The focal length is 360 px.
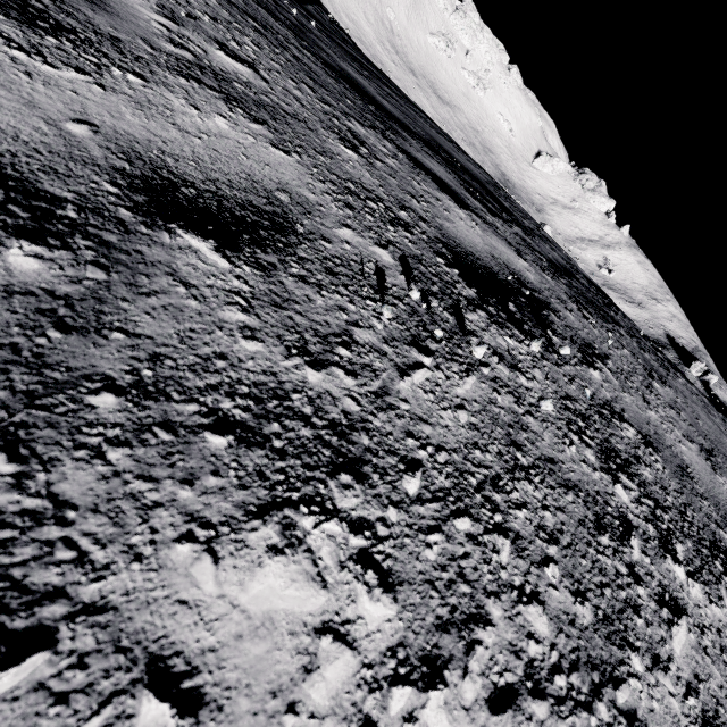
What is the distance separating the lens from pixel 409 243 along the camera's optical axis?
5.04ft

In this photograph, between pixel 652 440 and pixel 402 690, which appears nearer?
pixel 402 690

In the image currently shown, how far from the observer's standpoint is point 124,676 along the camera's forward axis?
0.43 meters

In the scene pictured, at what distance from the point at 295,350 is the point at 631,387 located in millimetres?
2458

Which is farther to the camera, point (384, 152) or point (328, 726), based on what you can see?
point (384, 152)

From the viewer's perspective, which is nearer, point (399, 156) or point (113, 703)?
point (113, 703)

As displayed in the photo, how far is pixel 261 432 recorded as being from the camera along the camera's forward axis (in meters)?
0.68

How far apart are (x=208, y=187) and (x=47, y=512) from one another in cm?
83

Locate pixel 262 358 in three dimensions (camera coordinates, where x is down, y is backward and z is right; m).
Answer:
(-0.01, -0.77, -0.21)

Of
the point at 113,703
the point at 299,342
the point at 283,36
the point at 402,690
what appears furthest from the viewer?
the point at 283,36

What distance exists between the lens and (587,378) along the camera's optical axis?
6.38ft

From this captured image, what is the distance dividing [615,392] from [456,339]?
141 centimetres

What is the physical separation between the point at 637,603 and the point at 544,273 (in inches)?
93.9

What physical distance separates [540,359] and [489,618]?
4.04 ft

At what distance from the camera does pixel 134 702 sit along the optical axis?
1.38ft

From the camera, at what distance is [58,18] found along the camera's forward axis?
1016 millimetres

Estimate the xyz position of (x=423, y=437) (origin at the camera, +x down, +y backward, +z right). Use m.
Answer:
(0.18, -0.90, 0.15)

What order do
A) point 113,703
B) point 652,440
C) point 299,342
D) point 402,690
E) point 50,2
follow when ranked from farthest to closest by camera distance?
1. point 652,440
2. point 50,2
3. point 299,342
4. point 402,690
5. point 113,703

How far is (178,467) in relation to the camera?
57 centimetres

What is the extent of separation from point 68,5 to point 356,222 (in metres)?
1.04

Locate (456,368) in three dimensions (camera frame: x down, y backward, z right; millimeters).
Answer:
(17, -1184, 301)

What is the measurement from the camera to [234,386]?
2.30 feet

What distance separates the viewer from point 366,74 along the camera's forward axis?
4.30 m
